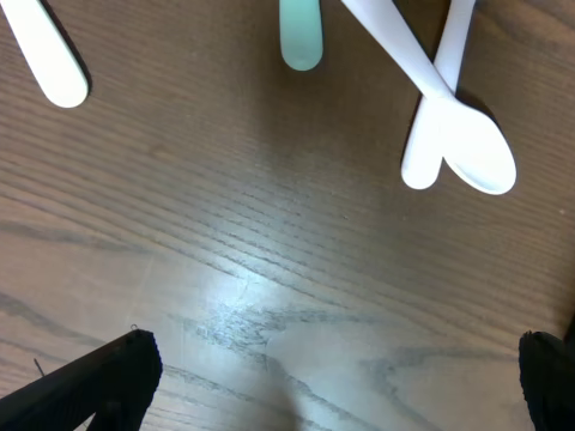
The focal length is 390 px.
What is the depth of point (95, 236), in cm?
22.2
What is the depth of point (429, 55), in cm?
21.5
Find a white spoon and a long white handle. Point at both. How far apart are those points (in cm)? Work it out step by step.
White spoon: at (464, 133), depth ≈ 21.5 cm
Long white handle: at (48, 54), depth ≈ 20.0 cm
Difference across the image ≈ 22.4 cm
Depth difference = 21.5 − 20.0 = 1.5 cm
Total distance = √(difference across the image² + depth difference²) = √(22.4² + 1.5²) = 22.5 cm
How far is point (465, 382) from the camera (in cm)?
25.6
